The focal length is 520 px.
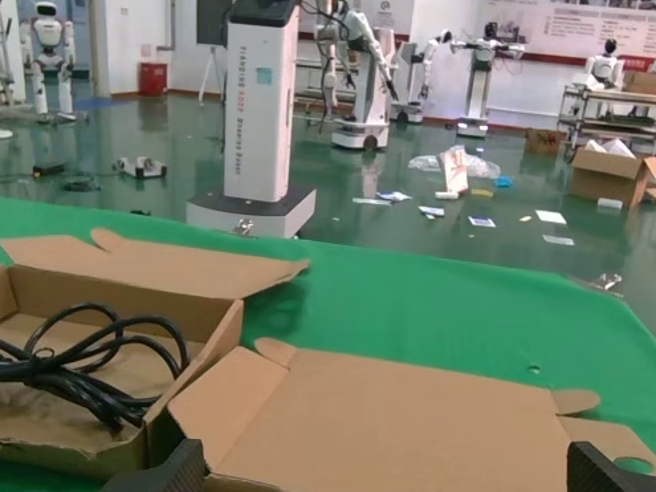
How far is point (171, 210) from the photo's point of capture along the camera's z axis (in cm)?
336.6

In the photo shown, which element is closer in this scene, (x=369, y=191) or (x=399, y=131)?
(x=369, y=191)

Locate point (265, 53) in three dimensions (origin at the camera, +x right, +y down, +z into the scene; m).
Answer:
(-0.291, -0.902, 2.430)

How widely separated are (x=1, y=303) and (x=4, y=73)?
5770 mm

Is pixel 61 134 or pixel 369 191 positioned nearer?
pixel 369 191

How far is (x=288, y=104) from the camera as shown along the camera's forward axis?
2.617 m

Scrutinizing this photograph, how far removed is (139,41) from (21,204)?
22.023ft

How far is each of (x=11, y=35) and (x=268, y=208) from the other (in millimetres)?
4433

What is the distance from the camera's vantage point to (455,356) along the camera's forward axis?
53.0 cm

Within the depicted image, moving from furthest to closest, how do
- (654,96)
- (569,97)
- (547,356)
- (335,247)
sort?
(569,97) → (654,96) → (335,247) → (547,356)

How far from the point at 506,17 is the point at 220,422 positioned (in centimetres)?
718.3

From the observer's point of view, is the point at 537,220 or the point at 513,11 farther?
the point at 513,11

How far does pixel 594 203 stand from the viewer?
4372mm

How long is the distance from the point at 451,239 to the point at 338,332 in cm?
276.7

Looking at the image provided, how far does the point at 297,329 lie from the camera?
0.554m

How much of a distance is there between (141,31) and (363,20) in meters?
3.273

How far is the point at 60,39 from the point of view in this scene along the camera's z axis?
214.41 inches

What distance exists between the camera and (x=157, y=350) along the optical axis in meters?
0.449

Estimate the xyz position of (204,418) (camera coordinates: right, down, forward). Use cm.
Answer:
(-7.9, 11.0, 33.5)

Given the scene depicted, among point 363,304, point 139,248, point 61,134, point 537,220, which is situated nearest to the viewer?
point 363,304

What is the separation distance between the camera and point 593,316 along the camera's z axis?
0.640 m

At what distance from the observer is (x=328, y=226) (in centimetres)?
325.3

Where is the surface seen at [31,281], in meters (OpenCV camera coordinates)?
(-0.297, 0.036, 0.526)
